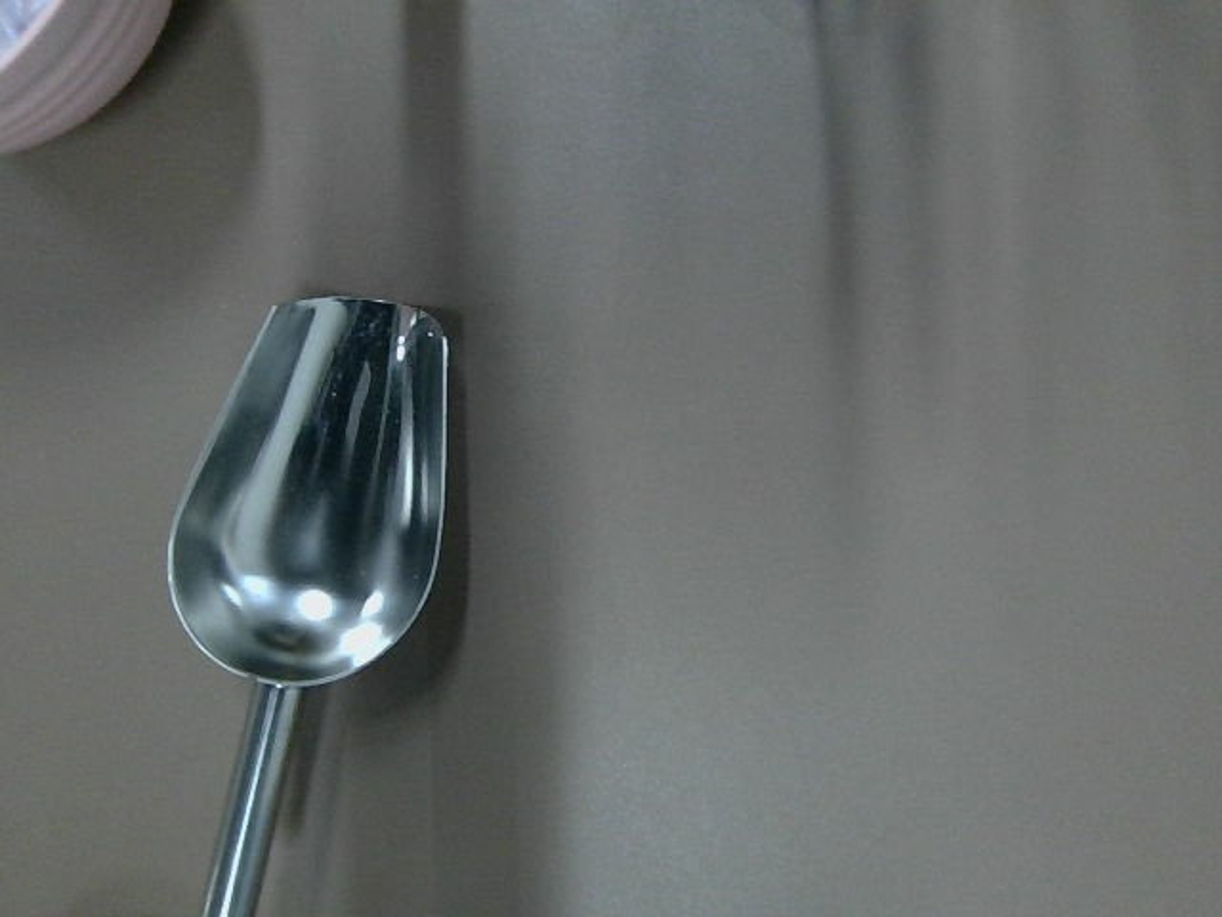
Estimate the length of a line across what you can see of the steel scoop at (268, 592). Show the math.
True span ≈ 7.6 cm
Endpoints: (168, 547), (390, 648)
Span in pixels = sqrt((390 - 168)^2 + (648 - 547)^2) = 244 px
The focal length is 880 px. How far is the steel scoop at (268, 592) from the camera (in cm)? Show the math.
Depth = focal length * true span / span in pixels = 880 * 7.6 / 244 = 27.4 cm
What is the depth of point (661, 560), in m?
0.301
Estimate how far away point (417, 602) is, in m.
0.279
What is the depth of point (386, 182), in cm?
31.0
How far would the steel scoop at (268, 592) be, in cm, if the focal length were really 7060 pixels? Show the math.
Depth = focal length * true span / span in pixels = 7060 * 7.6 / 244 = 219.9 cm
